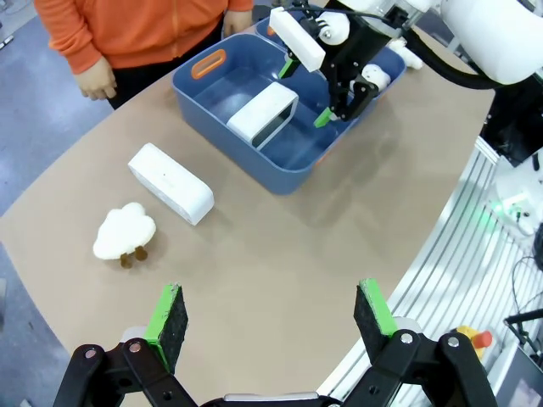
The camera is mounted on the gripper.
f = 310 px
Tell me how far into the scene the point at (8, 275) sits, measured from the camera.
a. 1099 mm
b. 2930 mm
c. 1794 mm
a
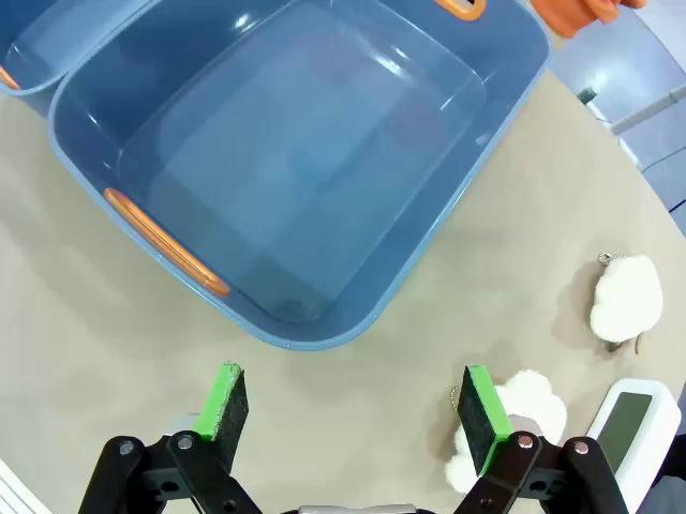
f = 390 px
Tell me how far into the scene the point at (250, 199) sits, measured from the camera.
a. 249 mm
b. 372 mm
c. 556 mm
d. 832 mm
a
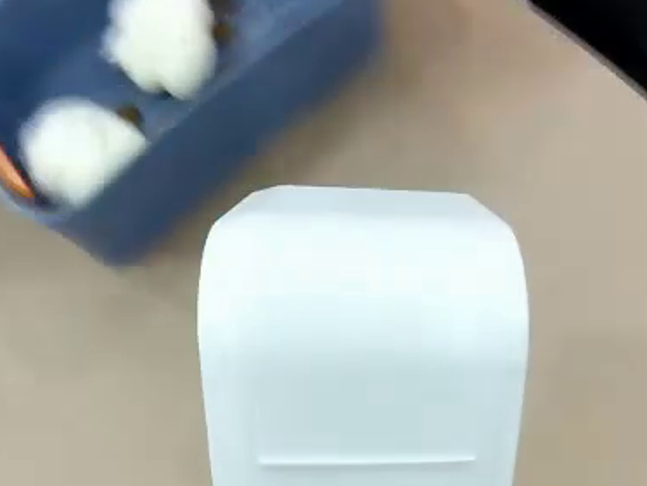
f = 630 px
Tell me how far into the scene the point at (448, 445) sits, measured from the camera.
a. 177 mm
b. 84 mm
b
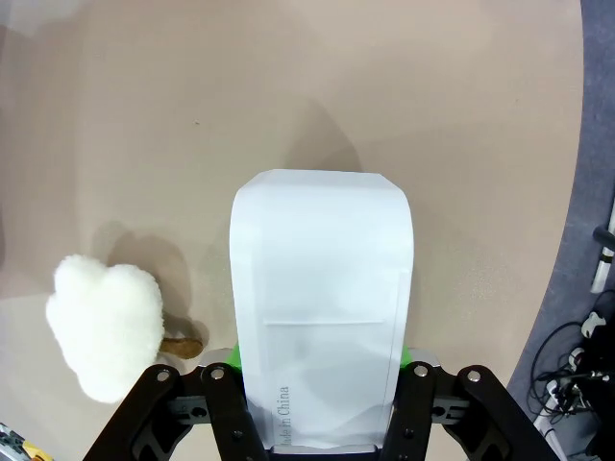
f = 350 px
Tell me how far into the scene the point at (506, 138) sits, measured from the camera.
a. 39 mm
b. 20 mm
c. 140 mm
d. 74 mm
c
